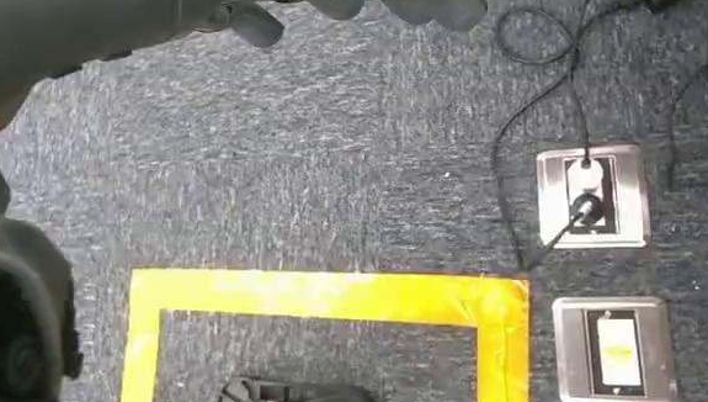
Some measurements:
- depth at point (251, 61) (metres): 0.80
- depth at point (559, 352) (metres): 0.59
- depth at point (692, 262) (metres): 0.56
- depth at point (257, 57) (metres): 0.80
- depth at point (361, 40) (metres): 0.74
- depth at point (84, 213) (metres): 0.87
